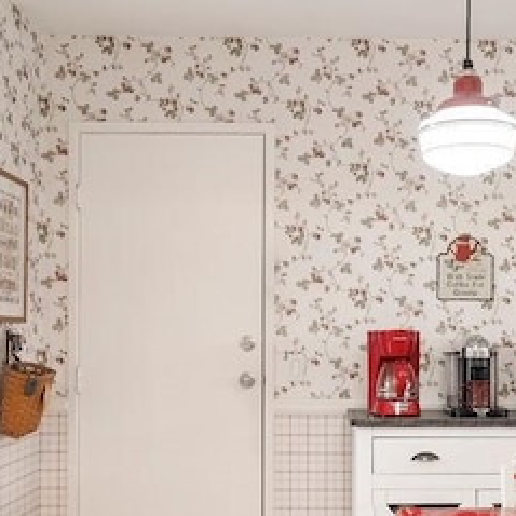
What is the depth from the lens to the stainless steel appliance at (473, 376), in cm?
327.3
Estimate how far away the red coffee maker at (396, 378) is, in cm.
325.4
